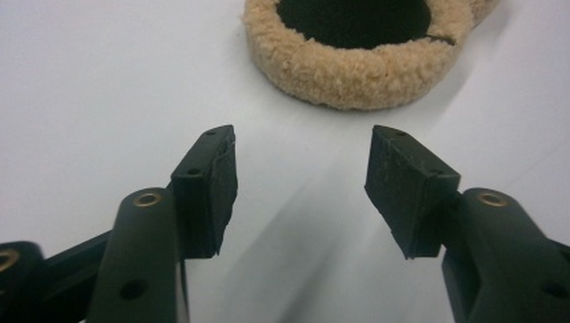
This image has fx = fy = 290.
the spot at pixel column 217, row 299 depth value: 11.0 cm
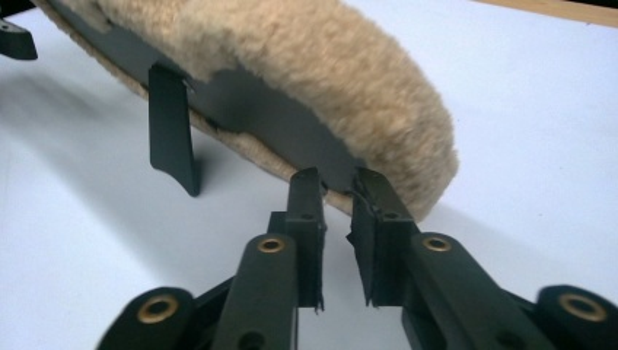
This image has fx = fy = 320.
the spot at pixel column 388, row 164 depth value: 10.3 cm
